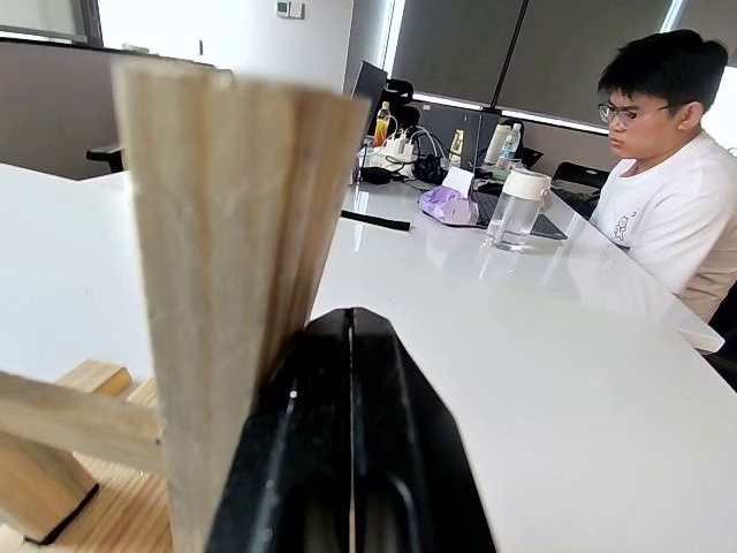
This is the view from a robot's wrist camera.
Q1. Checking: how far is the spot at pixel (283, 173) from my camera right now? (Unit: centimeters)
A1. 5.4

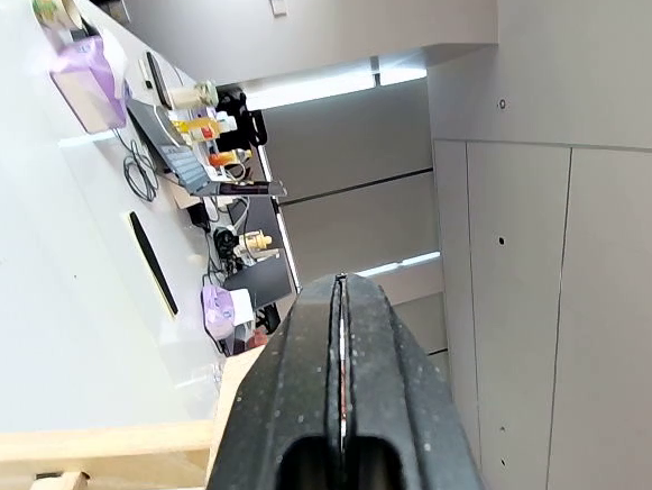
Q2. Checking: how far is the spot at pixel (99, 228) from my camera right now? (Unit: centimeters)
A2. 50.4

